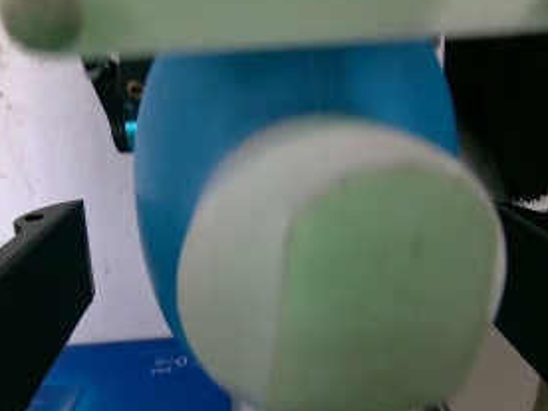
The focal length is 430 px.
**what depth is the point at (x=163, y=380) at
Reply in plain English.**
The distance between the lens and the point at (x=163, y=380) is 10.3 inches.

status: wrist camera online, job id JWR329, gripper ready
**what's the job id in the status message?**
the job id is JWR329.

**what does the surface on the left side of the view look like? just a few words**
a pale, whitish surface with small specks

**Estimate the distance that separates the spot at (x=120, y=394) and the rounded white cap at (x=342, y=271). Reply in plain English.**
In the real scene, the spot at (x=120, y=394) and the rounded white cap at (x=342, y=271) are separated by 9.3 inches, point to point.

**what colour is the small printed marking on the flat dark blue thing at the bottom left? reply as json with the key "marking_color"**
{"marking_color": "white"}

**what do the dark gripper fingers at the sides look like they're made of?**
they look like they're made of black plastic or dark-coated metal.

